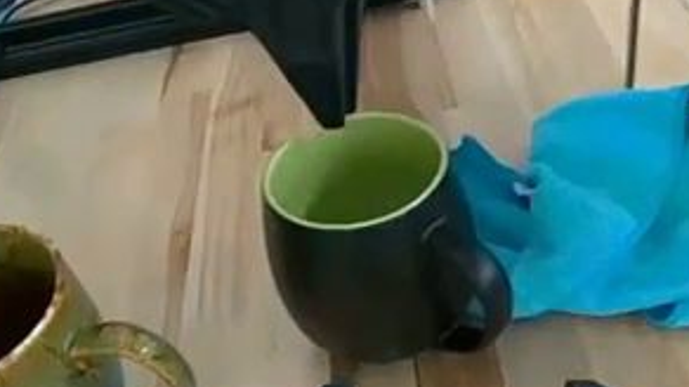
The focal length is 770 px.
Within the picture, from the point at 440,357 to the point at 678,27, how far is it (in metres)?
0.349

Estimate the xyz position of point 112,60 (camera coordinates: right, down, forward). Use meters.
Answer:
(-0.207, -0.117, 0.724)

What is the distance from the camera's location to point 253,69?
66.3 centimetres

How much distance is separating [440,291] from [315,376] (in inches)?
3.91

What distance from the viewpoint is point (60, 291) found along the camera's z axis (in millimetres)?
323

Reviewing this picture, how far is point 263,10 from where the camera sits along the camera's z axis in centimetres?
31.6

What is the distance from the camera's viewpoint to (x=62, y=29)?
29.83 inches

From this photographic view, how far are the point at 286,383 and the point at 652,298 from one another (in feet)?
0.642

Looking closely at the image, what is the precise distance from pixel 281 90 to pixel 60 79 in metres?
0.221

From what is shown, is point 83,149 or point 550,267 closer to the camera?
point 550,267

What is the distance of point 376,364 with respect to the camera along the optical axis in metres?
0.399

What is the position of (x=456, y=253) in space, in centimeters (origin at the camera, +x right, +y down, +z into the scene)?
(5.0, 2.7, 33.6)

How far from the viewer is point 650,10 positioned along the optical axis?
60.6 centimetres

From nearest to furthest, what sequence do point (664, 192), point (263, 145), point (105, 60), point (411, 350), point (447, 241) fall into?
point (447, 241) < point (411, 350) < point (664, 192) < point (263, 145) < point (105, 60)

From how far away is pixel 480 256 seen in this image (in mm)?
339

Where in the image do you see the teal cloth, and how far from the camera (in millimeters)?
[664,211], 410 millimeters

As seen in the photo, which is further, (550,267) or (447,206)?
(550,267)

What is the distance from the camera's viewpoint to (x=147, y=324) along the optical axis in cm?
45.9
